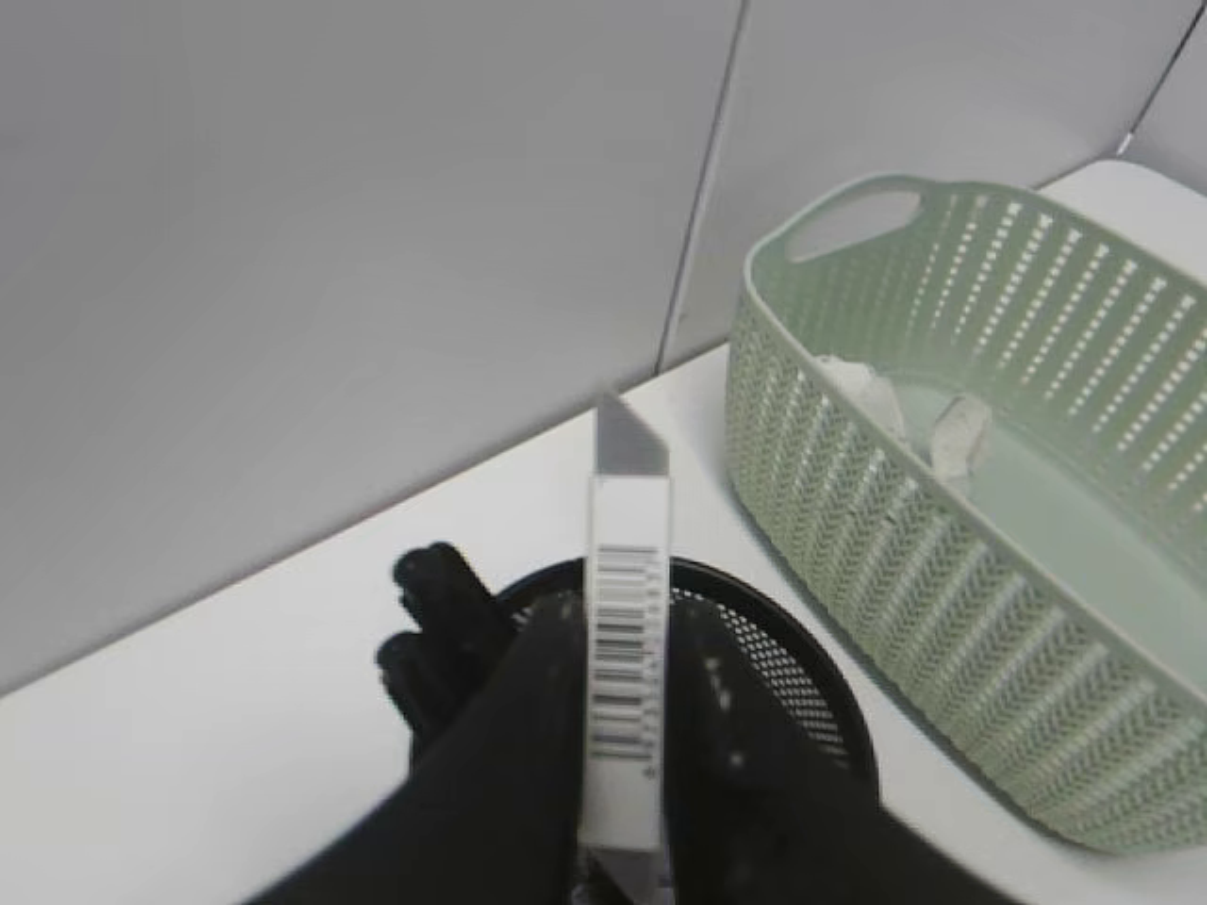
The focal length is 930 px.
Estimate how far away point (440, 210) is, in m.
0.255
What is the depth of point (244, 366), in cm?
24.3
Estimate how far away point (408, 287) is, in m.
0.265
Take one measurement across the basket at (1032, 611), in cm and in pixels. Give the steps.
Actual size: about 20.6 cm
Edges: (966, 183), (966, 764)
Size in pixels = 764 - 183 = 581 px
